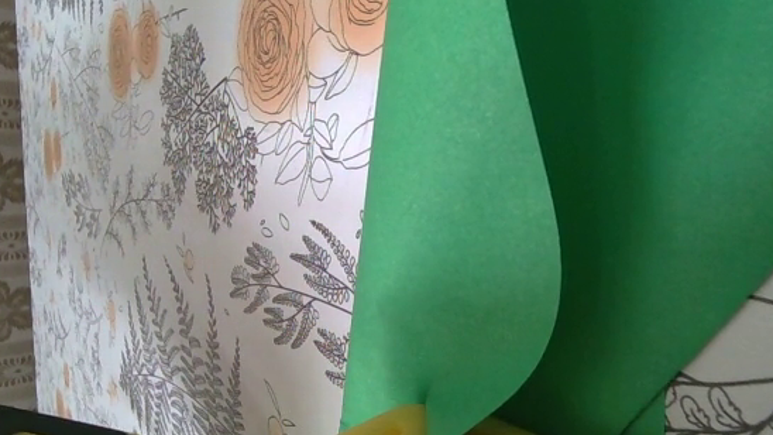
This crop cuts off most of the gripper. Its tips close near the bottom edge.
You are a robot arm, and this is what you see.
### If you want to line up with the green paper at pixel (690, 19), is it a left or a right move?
Right

